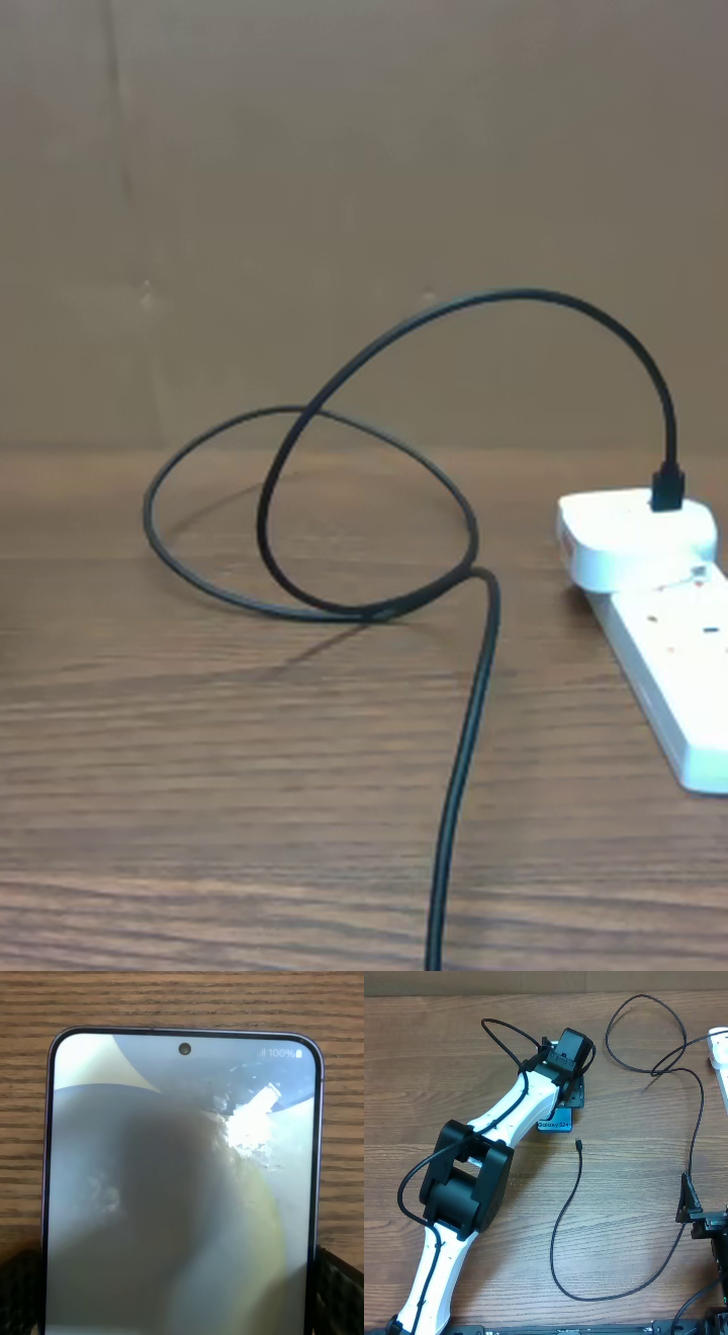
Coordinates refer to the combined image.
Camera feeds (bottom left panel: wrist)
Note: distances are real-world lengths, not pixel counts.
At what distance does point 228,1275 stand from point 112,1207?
36 millimetres

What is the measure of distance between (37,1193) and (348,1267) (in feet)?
0.284

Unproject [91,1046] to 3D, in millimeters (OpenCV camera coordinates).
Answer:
(-25, -29, 89)

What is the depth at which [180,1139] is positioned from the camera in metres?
0.088

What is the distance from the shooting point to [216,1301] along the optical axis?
90 millimetres

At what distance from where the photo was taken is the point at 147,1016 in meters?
0.096

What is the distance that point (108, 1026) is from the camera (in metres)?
0.093

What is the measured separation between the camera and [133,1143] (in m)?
0.088

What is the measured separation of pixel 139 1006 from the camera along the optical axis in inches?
3.79

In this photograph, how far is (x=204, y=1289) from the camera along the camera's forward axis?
8.9cm

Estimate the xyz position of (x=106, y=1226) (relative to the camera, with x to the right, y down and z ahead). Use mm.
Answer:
(-21, 20, 88)

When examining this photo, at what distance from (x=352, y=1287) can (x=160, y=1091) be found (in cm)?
6.6

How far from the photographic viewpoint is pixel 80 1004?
0.314 ft

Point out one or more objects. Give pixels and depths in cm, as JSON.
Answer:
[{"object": "phone", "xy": [182, 1173], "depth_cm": 8.9}]
